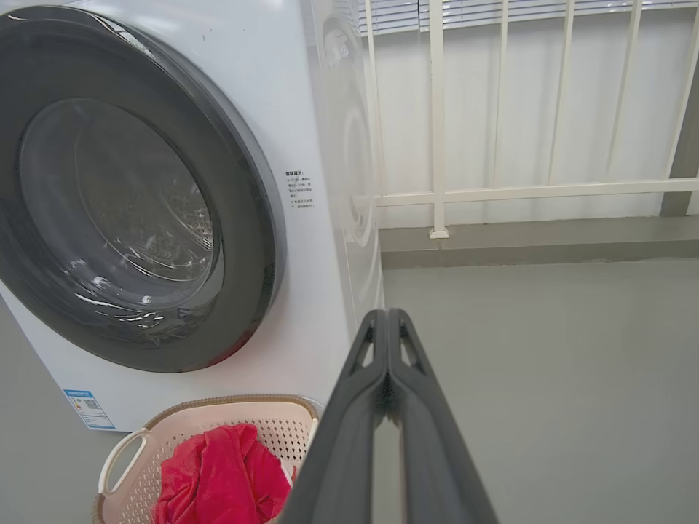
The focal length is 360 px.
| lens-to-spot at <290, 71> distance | 40 centimeters |
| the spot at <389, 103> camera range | 138 centimeters |
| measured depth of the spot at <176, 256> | 57 centimeters |
